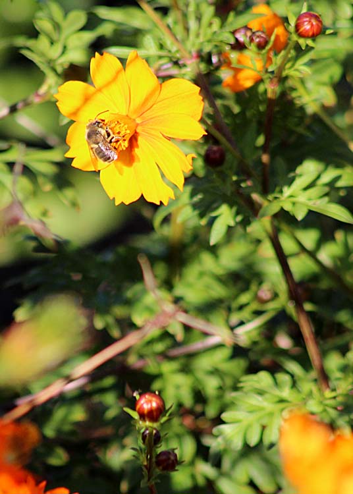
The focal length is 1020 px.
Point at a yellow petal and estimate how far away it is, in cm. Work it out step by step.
Pixel: (150, 176)
Edges: (138, 138), (163, 203)
Span in pixels = √((163 − 138)² + (203 − 138)²) = 70 px
Physical span ≈ 2.2 cm
Distance from the camera = focal length × physical span / span in pixels = 1020 × 2.2 / 70 = 32.1 cm
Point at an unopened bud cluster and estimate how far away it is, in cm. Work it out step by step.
Pixel: (153, 436)
Edges: (147, 392), (153, 481)
Span in pixels = √((153 − 147)² + (481 − 392)²) = 89 px
Physical span ≈ 2.6 cm
Distance from the camera = focal length × physical span / span in pixels = 1020 × 2.6 / 89 = 29.8 cm
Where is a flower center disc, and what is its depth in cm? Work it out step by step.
Pixel: (119, 130)
Edges: (117, 113), (122, 150)
Span in pixels = √((122 − 117)² + (150 − 113)²) = 37 px
Physical span ≈ 1.2 cm
Distance from the camera = focal length × physical span / span in pixels = 1020 × 1.2 / 37 = 33.1 cm
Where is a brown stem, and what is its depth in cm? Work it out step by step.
Pixel: (300, 312)
Edges: (271, 220), (326, 390)
Span in pixels = √((326 − 271)² + (390 − 220)²) = 179 px
Physical span ≈ 6.2 cm
Distance from the camera = focal length × physical span / span in pixels = 1020 × 6.2 / 179 = 35.3 cm
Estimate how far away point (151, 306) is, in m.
0.414
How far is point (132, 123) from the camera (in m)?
0.328
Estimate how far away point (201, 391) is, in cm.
41.8
